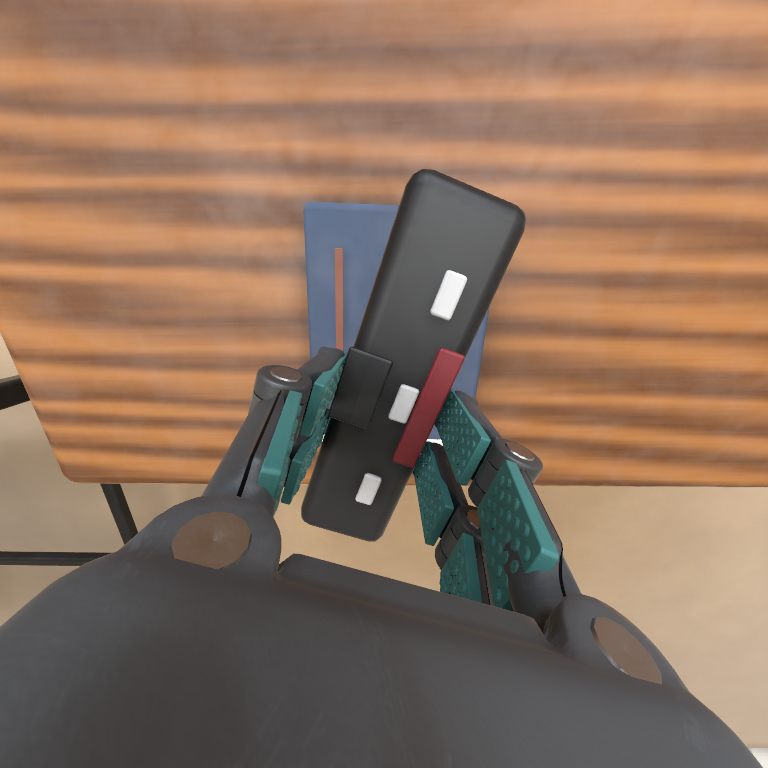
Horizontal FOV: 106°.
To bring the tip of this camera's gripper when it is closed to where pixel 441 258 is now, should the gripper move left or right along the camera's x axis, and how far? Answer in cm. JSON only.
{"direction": "right", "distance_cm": 2.3}

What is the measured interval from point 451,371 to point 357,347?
4.2 centimetres

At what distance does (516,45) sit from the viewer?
247mm

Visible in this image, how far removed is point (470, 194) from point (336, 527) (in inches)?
6.57

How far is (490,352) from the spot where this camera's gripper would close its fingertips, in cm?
24.9

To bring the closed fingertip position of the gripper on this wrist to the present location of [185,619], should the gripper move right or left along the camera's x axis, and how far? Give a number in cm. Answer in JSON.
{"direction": "left", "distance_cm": 1.7}

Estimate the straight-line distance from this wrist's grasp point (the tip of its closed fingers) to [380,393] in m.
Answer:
0.018

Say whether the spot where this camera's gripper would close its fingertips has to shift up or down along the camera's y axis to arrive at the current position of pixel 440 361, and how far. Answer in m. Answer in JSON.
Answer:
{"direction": "up", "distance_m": 0.031}

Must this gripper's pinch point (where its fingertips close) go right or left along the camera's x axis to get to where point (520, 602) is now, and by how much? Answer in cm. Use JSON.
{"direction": "right", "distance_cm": 2.6}

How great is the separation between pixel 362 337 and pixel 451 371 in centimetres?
4.1

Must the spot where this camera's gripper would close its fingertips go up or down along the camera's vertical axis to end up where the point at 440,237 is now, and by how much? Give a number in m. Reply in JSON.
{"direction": "up", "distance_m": 0.078}

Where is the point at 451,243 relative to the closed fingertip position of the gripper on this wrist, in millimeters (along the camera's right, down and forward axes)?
(27, -76, -18)

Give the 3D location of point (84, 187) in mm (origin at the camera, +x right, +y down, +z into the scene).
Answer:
(-301, -198, 289)

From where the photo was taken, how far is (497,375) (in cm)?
34.4

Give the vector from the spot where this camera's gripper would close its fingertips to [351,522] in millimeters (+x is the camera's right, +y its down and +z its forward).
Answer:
(-17, 53, 28)

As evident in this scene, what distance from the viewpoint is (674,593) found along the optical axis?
1060 mm

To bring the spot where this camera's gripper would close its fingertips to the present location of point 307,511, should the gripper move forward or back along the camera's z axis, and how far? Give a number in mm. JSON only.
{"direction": "forward", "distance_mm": 27}

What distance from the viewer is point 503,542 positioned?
0.224ft

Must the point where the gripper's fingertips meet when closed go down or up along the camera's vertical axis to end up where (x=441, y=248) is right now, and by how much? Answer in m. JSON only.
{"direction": "up", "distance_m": 0.074}

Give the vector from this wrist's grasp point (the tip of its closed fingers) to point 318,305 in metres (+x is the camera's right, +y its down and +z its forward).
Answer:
(-0.066, -0.102, 0.167)
